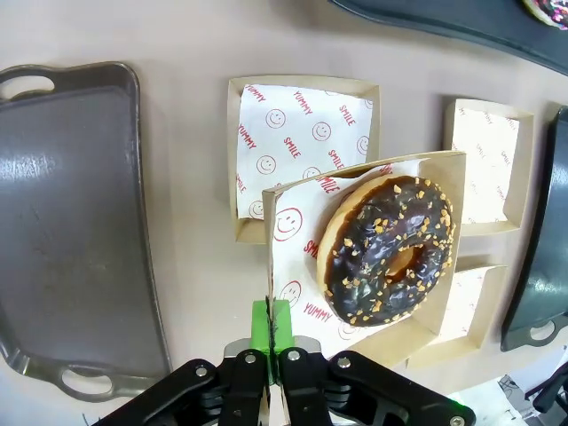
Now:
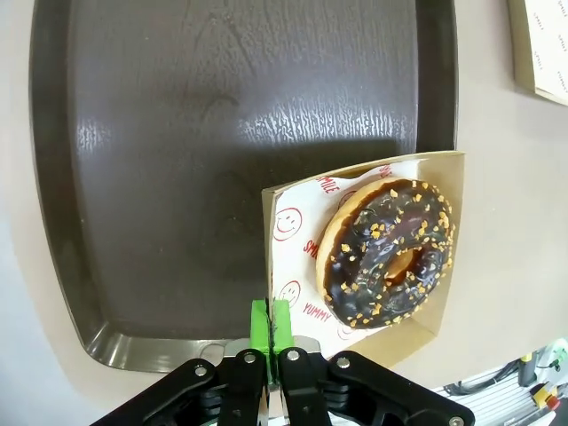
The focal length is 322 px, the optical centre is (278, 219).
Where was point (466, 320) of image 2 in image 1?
hidden
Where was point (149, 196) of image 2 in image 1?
[15, 295]
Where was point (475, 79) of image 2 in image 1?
[195, 225]
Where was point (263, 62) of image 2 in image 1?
[47, 231]
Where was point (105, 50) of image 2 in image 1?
out of view
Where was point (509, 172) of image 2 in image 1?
[247, 293]
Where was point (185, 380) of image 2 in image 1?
on the gripper
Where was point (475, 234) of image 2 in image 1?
[218, 336]
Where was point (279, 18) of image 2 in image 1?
[50, 202]
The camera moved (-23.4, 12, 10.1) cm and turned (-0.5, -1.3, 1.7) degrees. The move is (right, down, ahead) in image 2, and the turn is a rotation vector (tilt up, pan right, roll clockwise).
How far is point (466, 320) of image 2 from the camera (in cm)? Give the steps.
In image 1: hidden, so can't triangulate
Depth by eye ≈ 28.4 cm
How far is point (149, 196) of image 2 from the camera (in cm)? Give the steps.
In image 1: (15, 295)
Lens distortion: too large to triangulate
Depth by eye ≈ 21.1 cm
